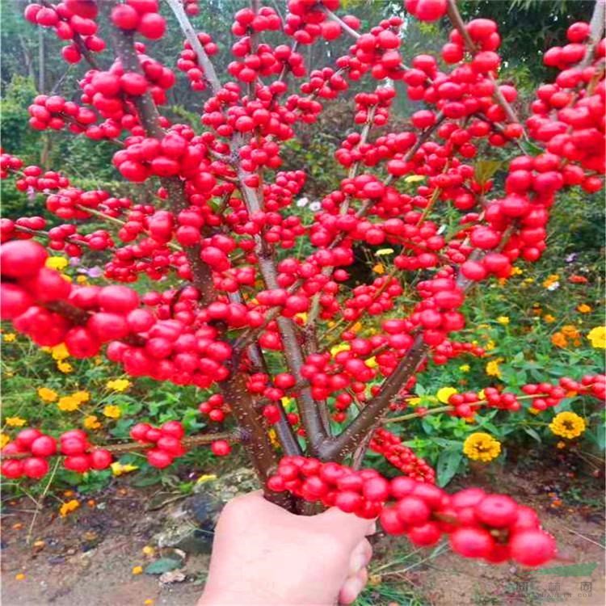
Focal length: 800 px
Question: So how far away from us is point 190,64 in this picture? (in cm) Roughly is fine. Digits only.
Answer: 76

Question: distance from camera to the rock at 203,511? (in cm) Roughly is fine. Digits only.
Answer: 114

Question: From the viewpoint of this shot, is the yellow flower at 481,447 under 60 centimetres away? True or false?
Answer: False.

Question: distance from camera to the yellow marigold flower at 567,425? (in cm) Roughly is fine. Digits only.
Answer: 106

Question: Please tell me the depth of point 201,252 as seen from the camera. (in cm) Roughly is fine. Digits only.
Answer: 63

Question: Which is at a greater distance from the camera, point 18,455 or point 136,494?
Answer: point 136,494

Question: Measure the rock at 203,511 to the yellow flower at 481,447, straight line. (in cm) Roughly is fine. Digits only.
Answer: 40

